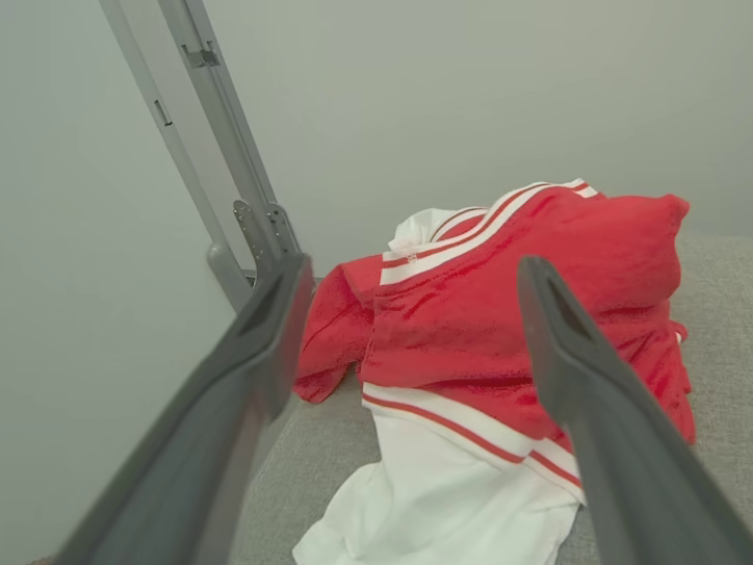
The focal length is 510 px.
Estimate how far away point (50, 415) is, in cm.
53.1
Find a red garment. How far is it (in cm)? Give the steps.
Position in the image: (415, 306)
Endpoints: (489, 208), (496, 456)
Size in pixels = sqrt((496 - 489)^2 + (456 - 208)^2) = 248 px
Actual size: about 11.7 cm
Distance = focal length * actual size / size in pixels = 510 * 11.7 / 248 = 24.1 cm
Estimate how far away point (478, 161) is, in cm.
69.3
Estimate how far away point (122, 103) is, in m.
0.60
